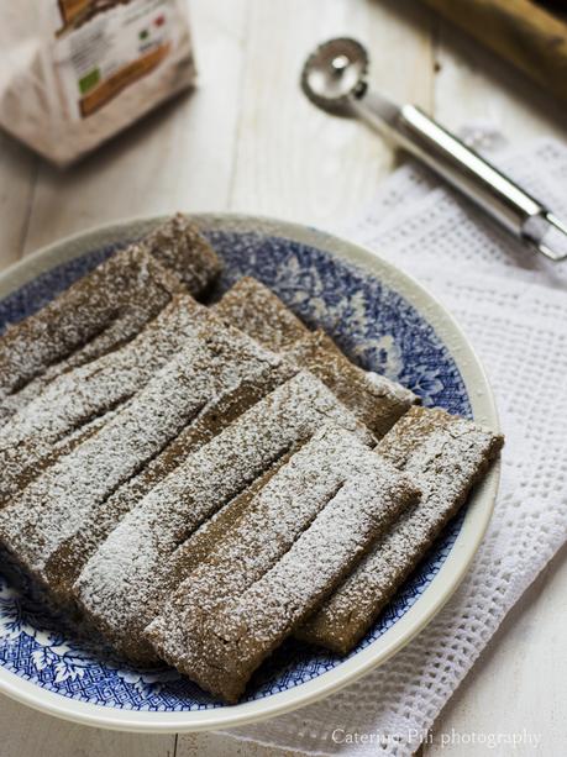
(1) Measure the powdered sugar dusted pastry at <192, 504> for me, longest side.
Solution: 12.0 cm
